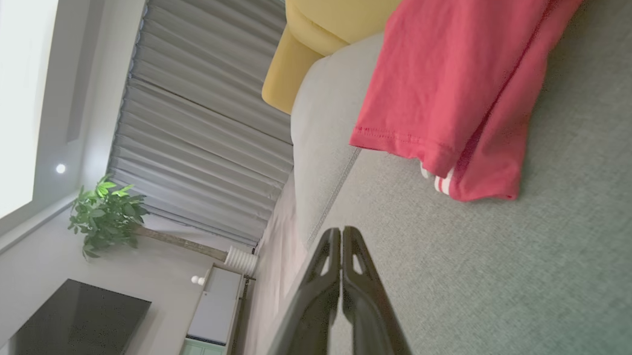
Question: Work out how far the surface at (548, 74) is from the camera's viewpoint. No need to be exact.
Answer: 16 centimetres

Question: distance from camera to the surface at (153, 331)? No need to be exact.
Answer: 246 centimetres

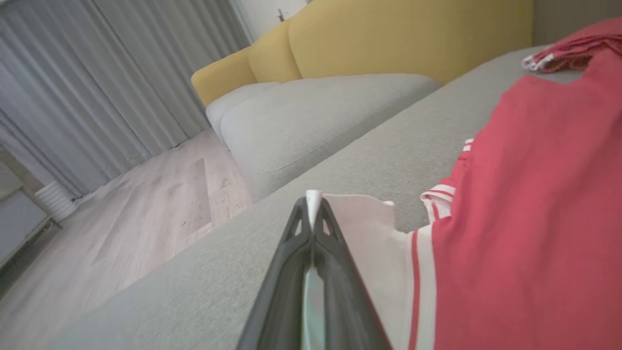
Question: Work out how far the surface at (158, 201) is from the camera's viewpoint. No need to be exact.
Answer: 163 centimetres

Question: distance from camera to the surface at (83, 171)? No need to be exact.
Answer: 285 centimetres

